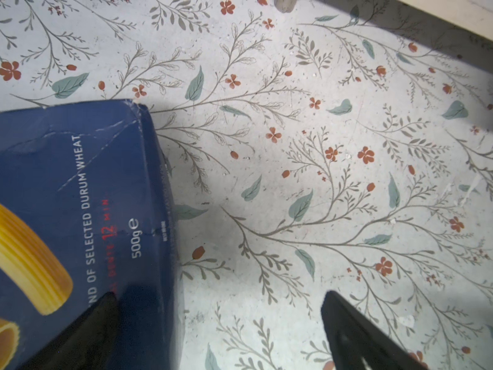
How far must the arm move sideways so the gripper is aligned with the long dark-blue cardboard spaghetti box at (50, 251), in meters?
0.079m left
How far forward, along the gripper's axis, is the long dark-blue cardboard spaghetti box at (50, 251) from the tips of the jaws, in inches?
0.5in
